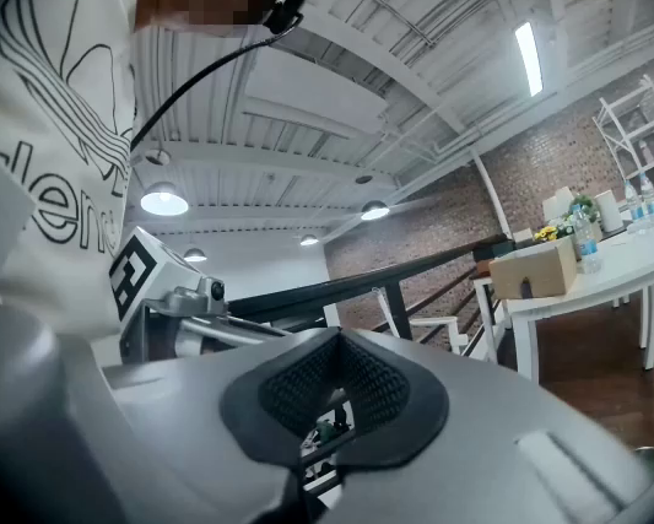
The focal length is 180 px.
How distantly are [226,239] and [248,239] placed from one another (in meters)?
0.633

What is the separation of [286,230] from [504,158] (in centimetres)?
586.5

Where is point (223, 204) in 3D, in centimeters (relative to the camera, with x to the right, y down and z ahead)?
(-229.8, -122.3, 372.7)

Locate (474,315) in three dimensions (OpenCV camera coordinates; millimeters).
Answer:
(1165, 466, 1223)

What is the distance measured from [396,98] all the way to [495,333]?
9.496 ft

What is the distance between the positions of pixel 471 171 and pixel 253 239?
222.67 inches

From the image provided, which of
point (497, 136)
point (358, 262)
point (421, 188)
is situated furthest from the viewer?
point (358, 262)

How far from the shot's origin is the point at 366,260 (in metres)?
5.082

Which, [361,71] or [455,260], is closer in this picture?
[361,71]

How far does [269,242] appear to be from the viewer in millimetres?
5585

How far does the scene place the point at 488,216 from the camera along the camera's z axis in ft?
7.958

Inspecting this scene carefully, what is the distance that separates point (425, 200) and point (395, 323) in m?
3.509

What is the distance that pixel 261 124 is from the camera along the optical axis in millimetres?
1947

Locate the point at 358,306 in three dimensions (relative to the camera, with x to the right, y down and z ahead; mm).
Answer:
(857, 1216, 4990)

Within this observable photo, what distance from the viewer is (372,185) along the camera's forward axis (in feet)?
13.064

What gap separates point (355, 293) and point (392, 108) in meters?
2.636

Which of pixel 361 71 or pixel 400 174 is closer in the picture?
pixel 361 71

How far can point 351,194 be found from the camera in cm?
428.9

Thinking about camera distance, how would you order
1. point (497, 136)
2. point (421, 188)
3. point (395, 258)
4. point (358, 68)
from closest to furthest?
1. point (358, 68)
2. point (497, 136)
3. point (421, 188)
4. point (395, 258)

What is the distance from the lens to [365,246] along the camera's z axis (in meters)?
5.048

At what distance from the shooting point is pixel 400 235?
4.045 metres

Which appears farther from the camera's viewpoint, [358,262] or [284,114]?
[358,262]

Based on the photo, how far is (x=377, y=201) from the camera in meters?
2.928
